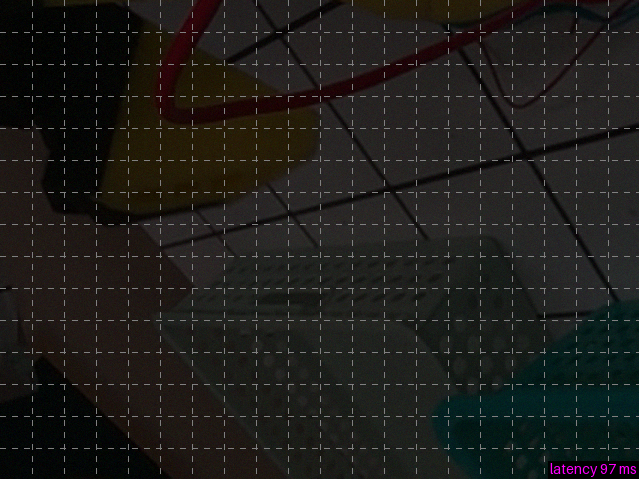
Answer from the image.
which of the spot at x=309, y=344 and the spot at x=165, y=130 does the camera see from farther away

The spot at x=309, y=344

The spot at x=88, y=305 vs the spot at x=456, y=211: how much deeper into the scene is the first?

0.286 meters

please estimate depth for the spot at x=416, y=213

0.478 meters

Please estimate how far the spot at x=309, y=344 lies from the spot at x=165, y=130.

0.423 meters

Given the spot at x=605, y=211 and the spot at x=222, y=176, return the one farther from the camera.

The spot at x=605, y=211

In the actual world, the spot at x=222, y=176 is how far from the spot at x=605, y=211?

0.205 meters

